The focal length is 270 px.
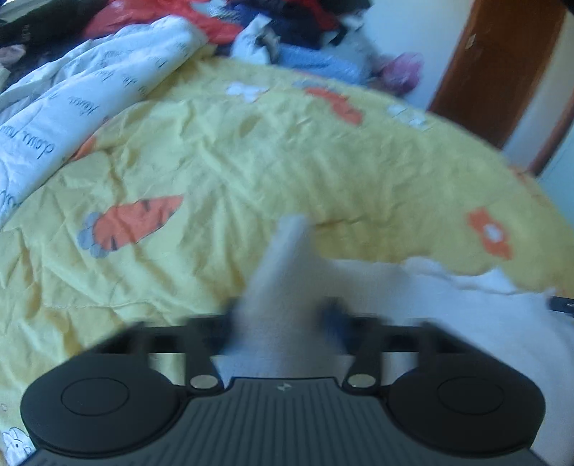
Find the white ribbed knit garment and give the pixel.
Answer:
(448, 322)

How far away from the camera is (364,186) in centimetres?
27.7

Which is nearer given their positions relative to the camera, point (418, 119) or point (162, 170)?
point (162, 170)

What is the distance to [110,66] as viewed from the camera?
0.805ft

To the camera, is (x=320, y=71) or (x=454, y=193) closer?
(x=454, y=193)

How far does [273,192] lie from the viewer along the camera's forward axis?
0.779ft

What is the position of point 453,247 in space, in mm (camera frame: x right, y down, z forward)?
(187, 9, 254)

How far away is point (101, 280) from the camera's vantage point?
15.4 centimetres

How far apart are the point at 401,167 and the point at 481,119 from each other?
234.1 centimetres

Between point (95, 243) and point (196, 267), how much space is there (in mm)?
86

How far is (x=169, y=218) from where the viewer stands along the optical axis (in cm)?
19.8

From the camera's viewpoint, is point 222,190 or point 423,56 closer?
point 222,190

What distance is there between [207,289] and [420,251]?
0.643 ft

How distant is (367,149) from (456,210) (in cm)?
14.4

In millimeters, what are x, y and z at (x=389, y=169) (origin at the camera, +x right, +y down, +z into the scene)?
(133, -89, 313)

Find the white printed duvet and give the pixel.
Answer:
(72, 100)

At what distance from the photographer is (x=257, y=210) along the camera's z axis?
0.222 m

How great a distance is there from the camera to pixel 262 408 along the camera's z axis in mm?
51

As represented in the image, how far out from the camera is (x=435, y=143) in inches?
15.89
